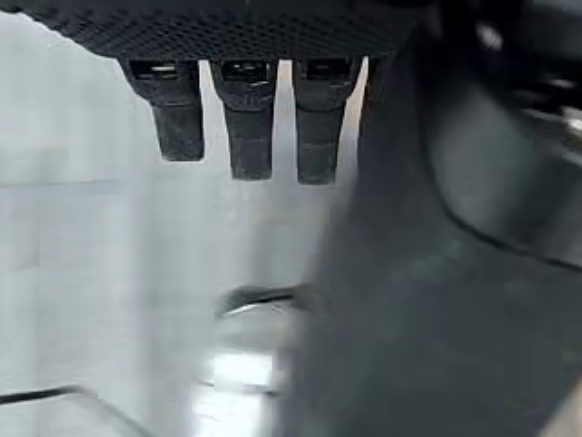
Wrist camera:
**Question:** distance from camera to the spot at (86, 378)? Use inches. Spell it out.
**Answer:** twenty-five inches

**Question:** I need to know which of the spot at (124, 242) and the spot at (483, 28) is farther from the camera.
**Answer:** the spot at (124, 242)

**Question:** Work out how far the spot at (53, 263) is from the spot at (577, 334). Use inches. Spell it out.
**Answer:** twenty-five inches

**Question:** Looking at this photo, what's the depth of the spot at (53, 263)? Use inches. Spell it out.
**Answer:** twenty-four inches

